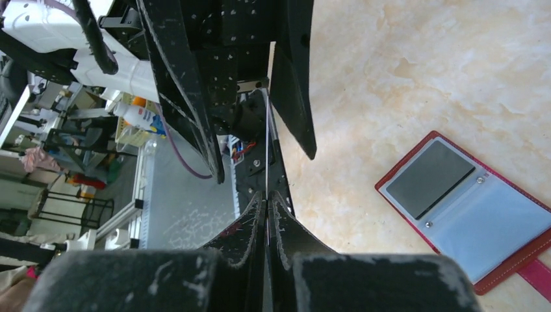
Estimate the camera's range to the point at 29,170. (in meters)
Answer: 2.655 m
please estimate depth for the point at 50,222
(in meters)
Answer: 3.129 m
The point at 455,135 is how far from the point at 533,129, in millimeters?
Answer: 70 mm
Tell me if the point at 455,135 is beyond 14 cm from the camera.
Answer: Yes
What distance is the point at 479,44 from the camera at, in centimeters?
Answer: 34.9 cm
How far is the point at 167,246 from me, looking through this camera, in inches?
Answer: 26.1 in
